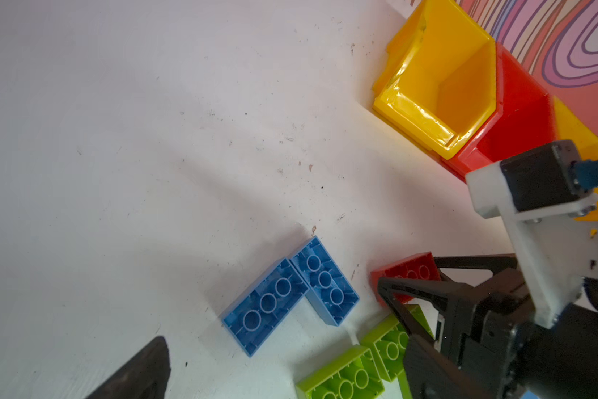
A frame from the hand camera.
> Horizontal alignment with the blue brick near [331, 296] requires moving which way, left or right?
right
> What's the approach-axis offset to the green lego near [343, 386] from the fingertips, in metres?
0.051
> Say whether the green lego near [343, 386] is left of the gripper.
no
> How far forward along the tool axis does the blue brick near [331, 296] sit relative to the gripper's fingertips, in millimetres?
97
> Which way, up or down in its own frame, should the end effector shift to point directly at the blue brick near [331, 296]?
down
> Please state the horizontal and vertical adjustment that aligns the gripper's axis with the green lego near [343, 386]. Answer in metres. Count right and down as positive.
[0.046, 0.110]
